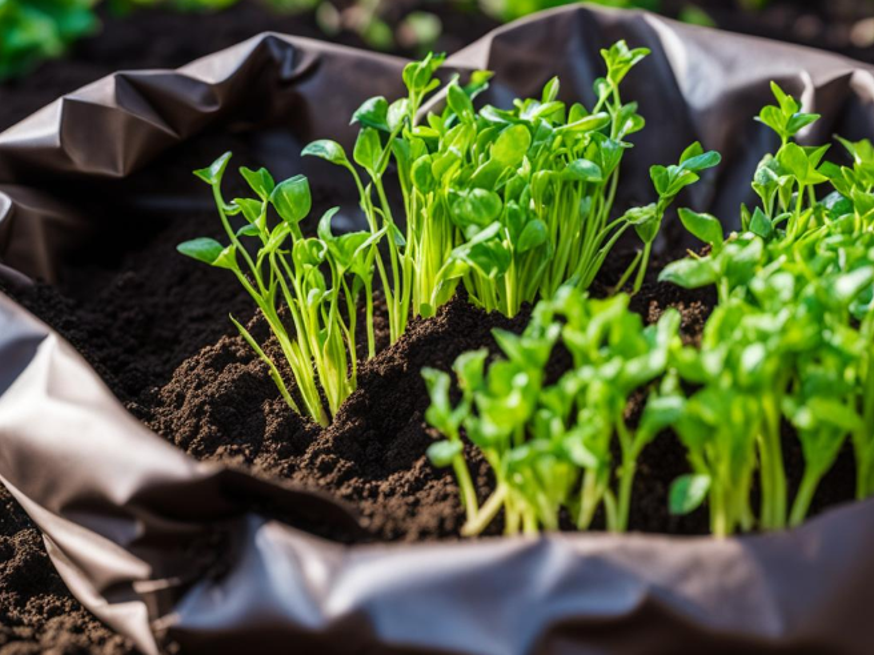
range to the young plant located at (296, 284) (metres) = 0.548
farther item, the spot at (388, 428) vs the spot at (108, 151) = spot at (108, 151)
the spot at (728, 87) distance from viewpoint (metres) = 0.659
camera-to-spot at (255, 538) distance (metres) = 0.487
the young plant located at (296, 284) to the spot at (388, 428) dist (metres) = 0.057
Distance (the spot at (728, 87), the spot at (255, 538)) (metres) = 0.290
